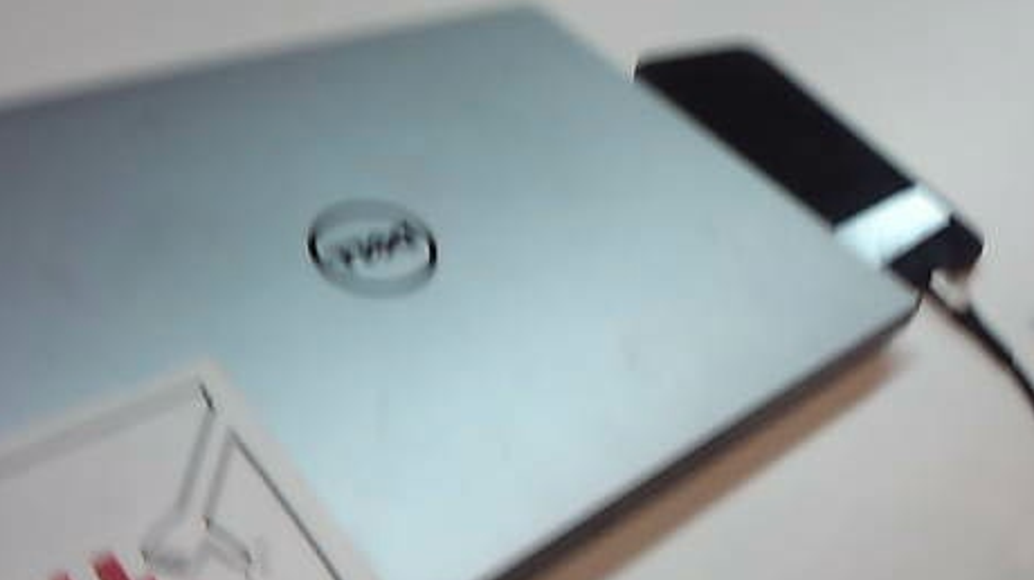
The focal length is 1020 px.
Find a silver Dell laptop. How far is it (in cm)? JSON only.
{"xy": [246, 356], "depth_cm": 28.0}
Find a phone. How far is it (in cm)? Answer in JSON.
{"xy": [895, 221], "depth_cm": 42.4}
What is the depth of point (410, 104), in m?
0.39
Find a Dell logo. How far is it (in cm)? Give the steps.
Location: (372, 248)
Endpoints: (309, 248), (437, 248)
Size in the image = 437 - 309 = 128 px
Actual size ≈ 4.0 cm
Depth = focal length · actual size / size in the image = 1020 · 4.0 / 128 = 31.9 cm
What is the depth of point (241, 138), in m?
0.35
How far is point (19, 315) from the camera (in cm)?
27.2
